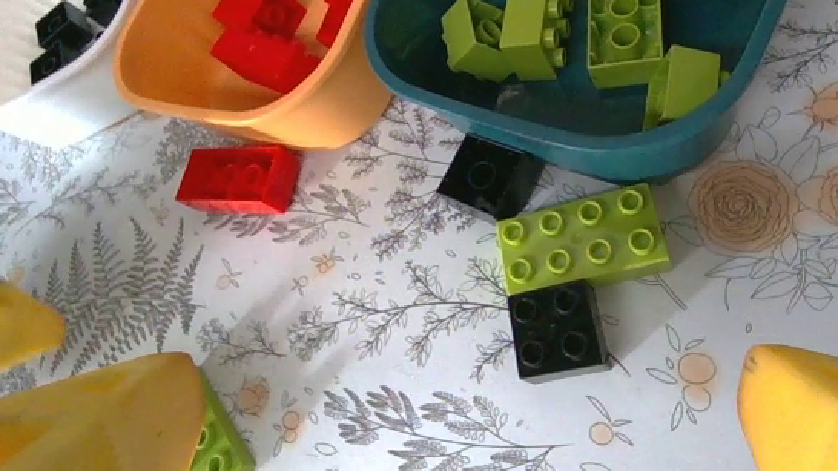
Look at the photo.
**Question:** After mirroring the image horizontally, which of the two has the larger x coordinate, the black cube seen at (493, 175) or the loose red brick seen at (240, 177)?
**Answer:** the loose red brick

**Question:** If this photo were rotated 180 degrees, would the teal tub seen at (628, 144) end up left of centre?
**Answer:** yes

